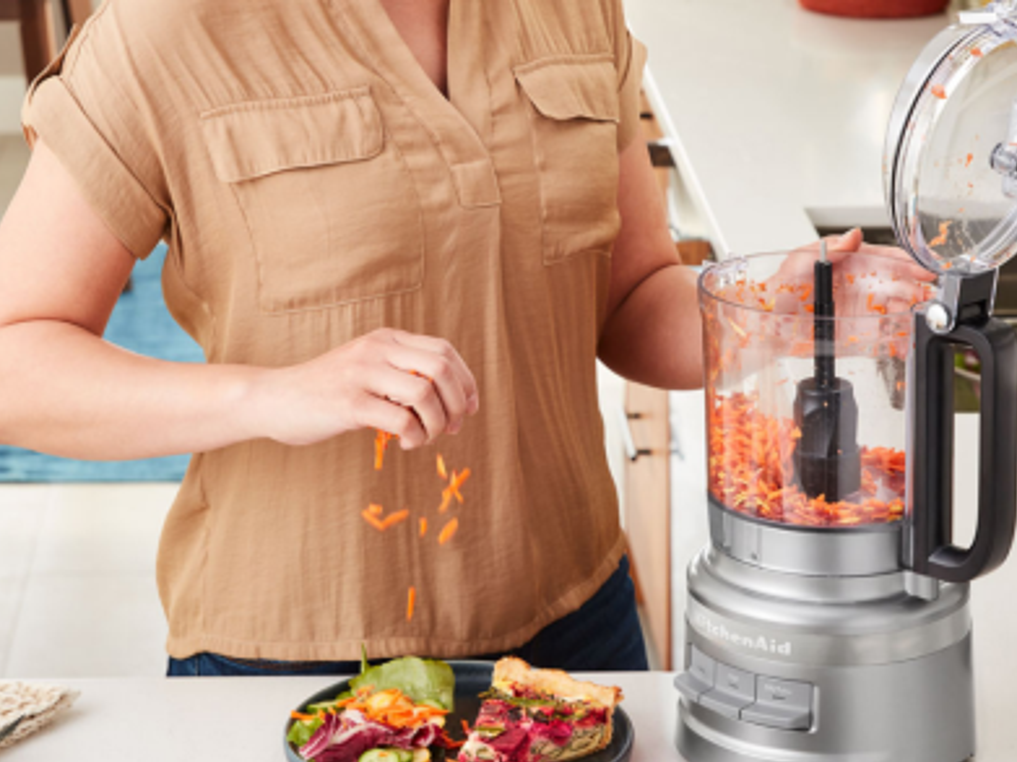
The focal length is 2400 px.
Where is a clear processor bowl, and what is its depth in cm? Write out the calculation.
Location: (789, 357)
Opposite edges: (799, 524), (810, 248)
Span in the image = sqrt((810 - 799)**2 + (524 - 248)**2) = 276 px
Real span ~ 18.7 cm
Distance = focal length * real span / span in the image = 2400 * 18.7 / 276 = 162.6 cm
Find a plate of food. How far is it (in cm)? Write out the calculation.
Location: (459, 737)
Opposite edges: (284, 739), (633, 737)
Span in the image = sqrt((633 - 284)**2 + (739 - 737)**2) = 349 px
Real span ~ 23.6 cm
Distance = focal length * real span / span in the image = 2400 * 23.6 / 349 = 162.3 cm
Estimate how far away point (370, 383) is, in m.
1.608
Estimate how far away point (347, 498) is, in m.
1.842
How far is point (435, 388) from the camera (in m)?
1.600
